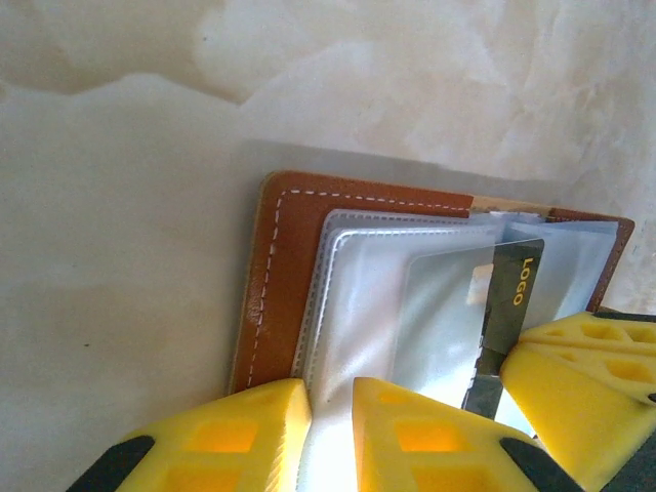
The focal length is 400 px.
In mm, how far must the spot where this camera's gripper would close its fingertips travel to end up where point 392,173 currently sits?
55

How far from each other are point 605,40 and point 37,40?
0.565ft

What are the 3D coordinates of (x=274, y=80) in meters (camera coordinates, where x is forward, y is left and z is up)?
(0.075, 0.009, 0.031)

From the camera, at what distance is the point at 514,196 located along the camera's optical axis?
5.28 inches

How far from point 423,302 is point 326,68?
0.058 m

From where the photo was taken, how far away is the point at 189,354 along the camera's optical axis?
7.9 cm

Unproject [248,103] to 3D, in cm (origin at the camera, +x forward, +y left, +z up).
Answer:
(7.3, 1.3, 2.7)

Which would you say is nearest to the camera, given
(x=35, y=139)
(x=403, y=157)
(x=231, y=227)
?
(x=35, y=139)

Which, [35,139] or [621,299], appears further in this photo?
[621,299]

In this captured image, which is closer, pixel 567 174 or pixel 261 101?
pixel 261 101

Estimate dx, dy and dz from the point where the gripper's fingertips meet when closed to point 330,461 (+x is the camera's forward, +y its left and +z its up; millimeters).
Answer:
(2, -1, -16)

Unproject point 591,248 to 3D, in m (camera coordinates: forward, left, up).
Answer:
(0.143, -0.097, 0.000)

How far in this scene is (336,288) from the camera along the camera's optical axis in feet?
0.268

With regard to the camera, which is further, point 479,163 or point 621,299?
point 621,299

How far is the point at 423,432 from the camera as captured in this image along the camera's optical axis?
71mm

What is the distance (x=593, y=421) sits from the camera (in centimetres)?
10.5

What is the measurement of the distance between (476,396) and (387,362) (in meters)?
0.049

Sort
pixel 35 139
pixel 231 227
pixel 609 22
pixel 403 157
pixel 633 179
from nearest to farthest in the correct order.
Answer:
pixel 35 139, pixel 231 227, pixel 403 157, pixel 609 22, pixel 633 179

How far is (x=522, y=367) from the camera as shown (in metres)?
0.124

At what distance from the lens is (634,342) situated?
0.399 ft

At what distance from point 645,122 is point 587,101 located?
0.208 feet

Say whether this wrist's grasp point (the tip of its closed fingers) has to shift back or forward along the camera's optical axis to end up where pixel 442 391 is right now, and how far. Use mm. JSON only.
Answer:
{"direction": "forward", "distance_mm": 22}

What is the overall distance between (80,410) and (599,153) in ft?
0.639

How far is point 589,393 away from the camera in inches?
4.20

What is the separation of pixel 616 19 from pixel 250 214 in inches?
6.12

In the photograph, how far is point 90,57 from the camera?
57mm

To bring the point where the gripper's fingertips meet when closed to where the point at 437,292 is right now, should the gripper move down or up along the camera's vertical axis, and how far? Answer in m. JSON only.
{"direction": "up", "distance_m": 0.023}
